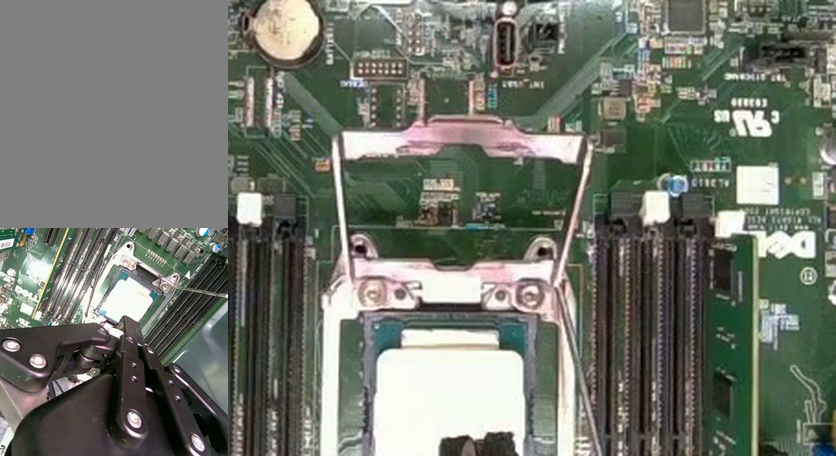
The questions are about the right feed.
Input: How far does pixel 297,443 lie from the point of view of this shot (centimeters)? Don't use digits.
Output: twenty-two centimetres
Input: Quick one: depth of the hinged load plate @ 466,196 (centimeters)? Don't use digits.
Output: twenty-two centimetres
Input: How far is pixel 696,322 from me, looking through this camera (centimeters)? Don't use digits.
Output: twenty-three centimetres
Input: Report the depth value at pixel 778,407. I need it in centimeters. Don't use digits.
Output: twenty-four centimetres
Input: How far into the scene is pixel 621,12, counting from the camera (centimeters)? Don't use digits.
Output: twenty-three centimetres
